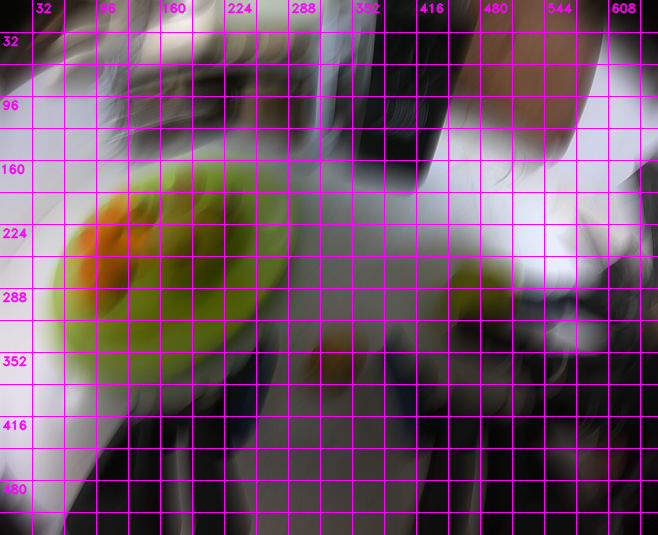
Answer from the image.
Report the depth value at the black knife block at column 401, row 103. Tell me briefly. Roughly 199mm from the viewpoint.
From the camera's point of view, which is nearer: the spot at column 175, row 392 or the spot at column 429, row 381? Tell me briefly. The spot at column 429, row 381 is nearer.
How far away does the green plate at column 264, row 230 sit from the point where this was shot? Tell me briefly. 170mm or so.
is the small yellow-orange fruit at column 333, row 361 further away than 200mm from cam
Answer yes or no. no
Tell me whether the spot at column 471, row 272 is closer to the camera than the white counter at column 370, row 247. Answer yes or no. yes
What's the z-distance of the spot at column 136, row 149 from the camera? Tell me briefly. The depth is 289mm.
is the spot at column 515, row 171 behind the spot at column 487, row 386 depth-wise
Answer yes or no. yes
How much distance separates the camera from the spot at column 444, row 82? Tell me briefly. 166mm or so.
